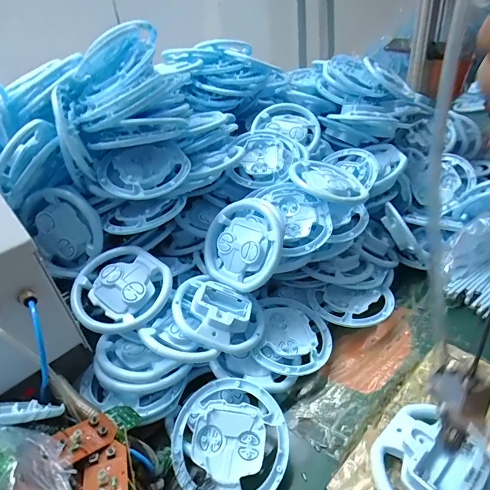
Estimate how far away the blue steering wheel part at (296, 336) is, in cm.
39.9
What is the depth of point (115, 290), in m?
0.365
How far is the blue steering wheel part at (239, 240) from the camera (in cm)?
39.8
